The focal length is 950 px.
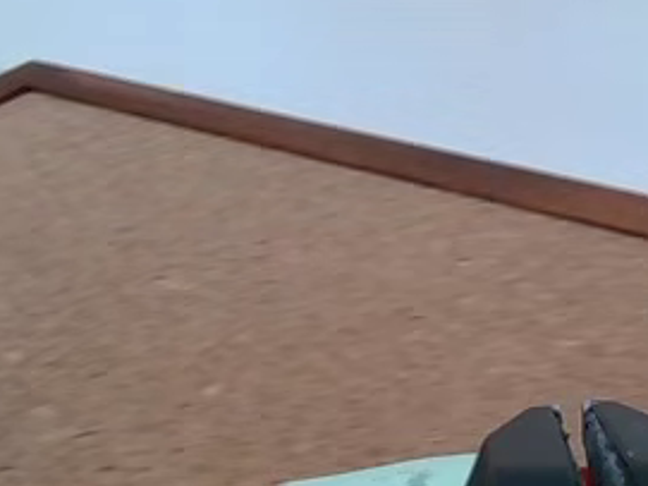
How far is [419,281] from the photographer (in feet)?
0.757

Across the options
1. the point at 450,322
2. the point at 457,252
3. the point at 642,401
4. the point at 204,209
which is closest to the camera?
the point at 642,401

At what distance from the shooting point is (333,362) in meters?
0.209

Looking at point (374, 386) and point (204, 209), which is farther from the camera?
point (204, 209)

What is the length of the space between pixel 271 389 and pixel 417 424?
1.36 inches

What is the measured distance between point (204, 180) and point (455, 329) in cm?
10.8

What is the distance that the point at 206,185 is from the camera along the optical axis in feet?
0.949

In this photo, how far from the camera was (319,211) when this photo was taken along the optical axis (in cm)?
26.7

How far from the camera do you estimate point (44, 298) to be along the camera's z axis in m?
0.248

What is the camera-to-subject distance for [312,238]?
0.256 meters

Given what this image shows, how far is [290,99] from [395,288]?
14.7 centimetres

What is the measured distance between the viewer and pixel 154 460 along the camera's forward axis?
19.1cm

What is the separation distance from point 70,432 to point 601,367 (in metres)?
0.112

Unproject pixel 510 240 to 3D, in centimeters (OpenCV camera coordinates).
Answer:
(4.9, -0.1, 24.1)

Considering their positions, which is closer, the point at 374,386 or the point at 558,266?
the point at 374,386

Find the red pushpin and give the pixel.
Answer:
[587,475]

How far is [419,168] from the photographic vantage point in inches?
10.89

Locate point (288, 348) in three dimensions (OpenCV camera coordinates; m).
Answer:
(-0.007, 0.024, 0.217)
